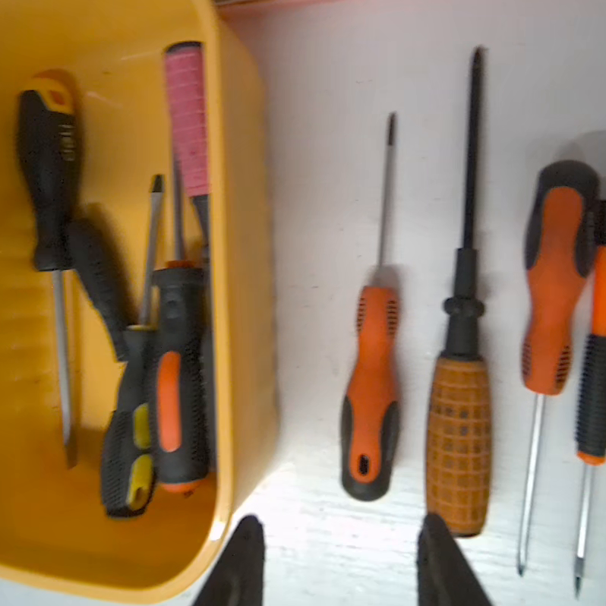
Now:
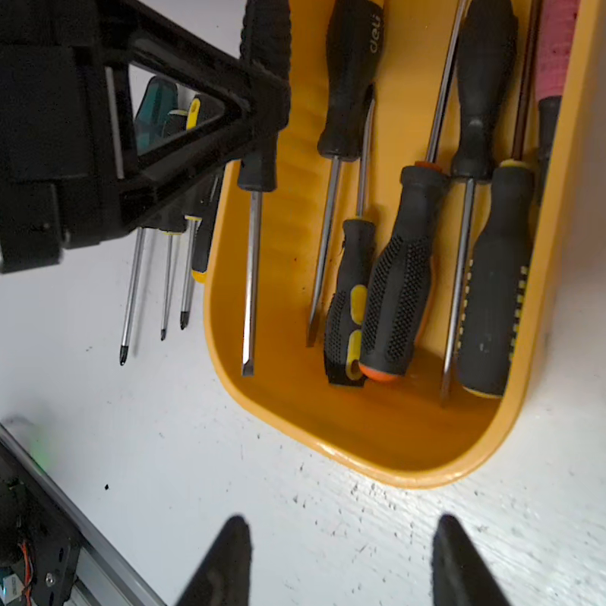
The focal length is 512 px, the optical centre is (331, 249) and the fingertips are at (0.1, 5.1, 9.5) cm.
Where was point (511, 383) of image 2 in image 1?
[221, 459]
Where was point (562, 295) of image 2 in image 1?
[282, 357]
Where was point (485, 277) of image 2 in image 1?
[207, 366]
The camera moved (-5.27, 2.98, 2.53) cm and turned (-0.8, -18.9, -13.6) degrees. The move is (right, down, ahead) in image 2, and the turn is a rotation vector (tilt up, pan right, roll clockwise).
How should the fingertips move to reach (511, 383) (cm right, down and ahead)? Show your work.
Same point in image 1: (221, 459)
Lens distortion: small
Without the rotation = (221, 459) rotated by (0.8, 18.9, 13.6) degrees = (347, 434)
Shift in x = 347 − 511 = -164 px
Pixels from centre = 347 − 331 = 16 px
Depth = (focal length × move right − pixels from centre × move ahead) ÷ shift = (512 × (-5.27) − 16 × 2.53) ÷ (-164) = (-2698.24 − 40.48) ÷ (-164) = -2738.72 ÷ (-164) = 16.7 cm
Right of the camera ≈ 5.9 cm
Down from the camera ≈ 4.1 cm
Offset = (right, down, depth) − fingertips = (5.9, 4.1, 16.7) − (0.1, 5.1, 9.5) = (5.8, -1.0, 7.2) cm
Between the fingers? no
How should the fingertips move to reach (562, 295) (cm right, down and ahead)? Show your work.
Same point in image 1: (282, 357)
Lens distortion: small
Without the rotation = (282, 357) rotated by (0.8, 18.9, 13.6) degrees = (428, 357)
Shift in x = 428 − 562 = -134 px
Pixels from centre = 428 − 331 = 97 px
Depth = (focal length × move right − pixels from centre × move ahead) ÷ shift = (512 × (-5.27) − 97 × 2.53) ÷ (-134) = (-2698.24 − 245.41) ÷ (-134) = -2943.65 ÷ (-134) = 22.0 cm
Right of the camera = (x − centre x) × depth ÷ focal length = (562 − 331) × 22.0 ÷ 512 = 9.9 cm
Down from the camera = (y − centre y) × depth ÷ focal length = (295 − 249) × 22.0 ÷ 512 = 2.0 cm
Offset = (right, down, depth) − fingertips = (9.9, 2.0, 22.0) − (0.1, 5.1, 9.5) = (9.8, -3.1, 12.5) cm
Between the fingers? no
